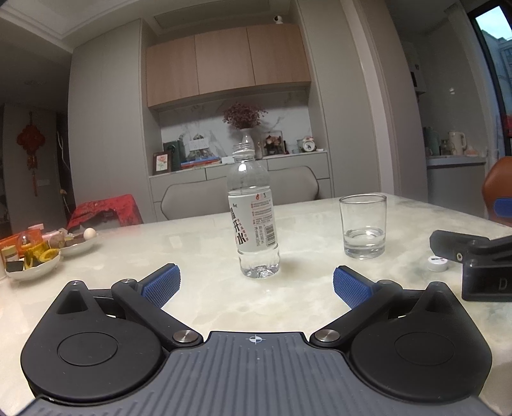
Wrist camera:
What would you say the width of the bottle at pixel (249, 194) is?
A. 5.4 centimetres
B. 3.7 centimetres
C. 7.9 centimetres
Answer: A.
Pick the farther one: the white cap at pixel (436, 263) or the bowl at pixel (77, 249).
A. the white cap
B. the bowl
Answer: B.
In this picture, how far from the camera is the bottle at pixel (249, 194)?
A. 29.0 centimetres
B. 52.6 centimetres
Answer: A.
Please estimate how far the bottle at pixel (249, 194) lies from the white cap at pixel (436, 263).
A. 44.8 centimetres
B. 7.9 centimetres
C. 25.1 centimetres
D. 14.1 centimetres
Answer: C.
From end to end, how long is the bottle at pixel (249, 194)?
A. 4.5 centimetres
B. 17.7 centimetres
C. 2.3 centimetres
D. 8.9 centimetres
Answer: B.
